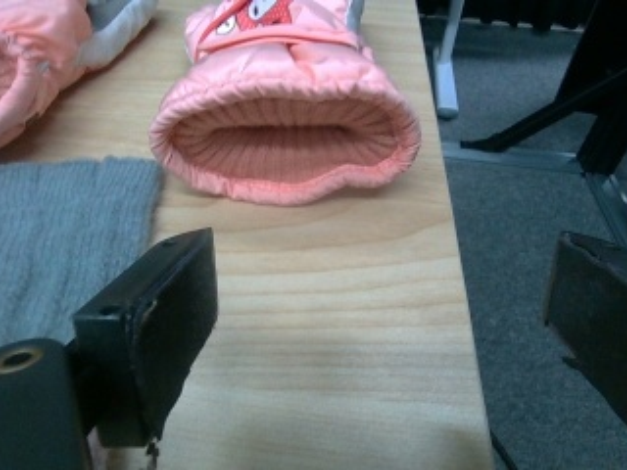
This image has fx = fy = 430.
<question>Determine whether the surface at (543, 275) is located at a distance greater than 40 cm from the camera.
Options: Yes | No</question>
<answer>Yes</answer>
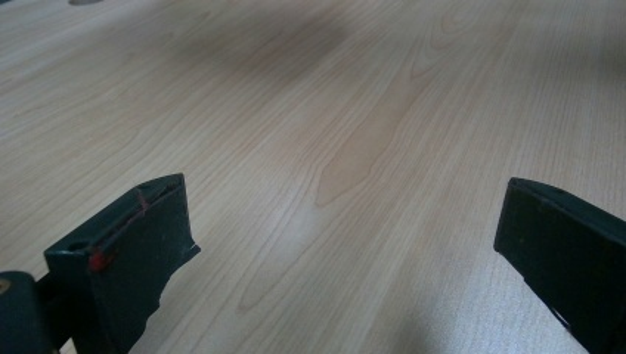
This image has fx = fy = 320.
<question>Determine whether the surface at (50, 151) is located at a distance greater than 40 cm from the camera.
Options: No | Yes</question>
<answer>No</answer>
